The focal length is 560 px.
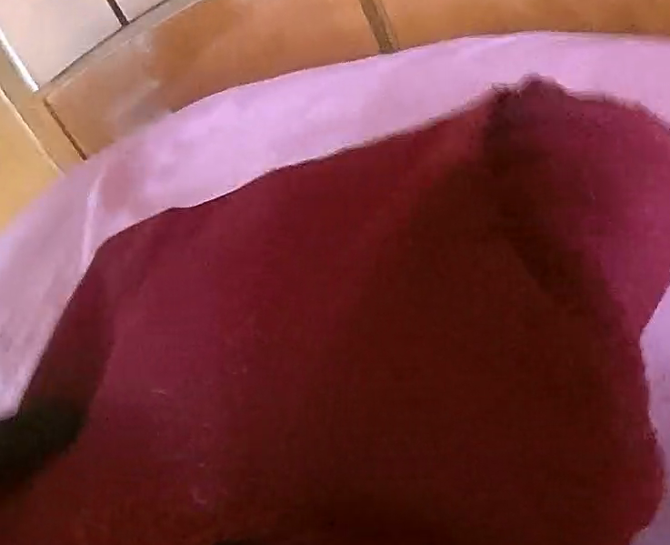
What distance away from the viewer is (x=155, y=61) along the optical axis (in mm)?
717

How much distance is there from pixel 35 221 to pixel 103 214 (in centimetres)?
21.0

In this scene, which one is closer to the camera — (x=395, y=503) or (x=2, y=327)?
(x=395, y=503)

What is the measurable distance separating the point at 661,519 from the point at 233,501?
0.107m

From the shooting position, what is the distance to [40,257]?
535 millimetres

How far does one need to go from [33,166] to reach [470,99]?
235.9cm

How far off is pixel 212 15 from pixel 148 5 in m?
0.113

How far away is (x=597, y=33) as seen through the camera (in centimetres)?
37.9

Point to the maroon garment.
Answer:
(359, 364)

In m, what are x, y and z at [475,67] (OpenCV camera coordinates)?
(0.089, -0.145, 0.363)

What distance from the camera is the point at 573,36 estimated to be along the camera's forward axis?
369 mm

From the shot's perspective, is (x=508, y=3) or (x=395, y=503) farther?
(x=508, y=3)

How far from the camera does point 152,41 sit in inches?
27.07

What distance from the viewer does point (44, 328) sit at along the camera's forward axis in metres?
0.393

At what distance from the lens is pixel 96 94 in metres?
0.856

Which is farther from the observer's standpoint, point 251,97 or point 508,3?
point 251,97

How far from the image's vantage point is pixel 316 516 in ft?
0.353

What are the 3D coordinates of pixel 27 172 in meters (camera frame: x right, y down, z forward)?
(-1.341, -0.502, 2.161)
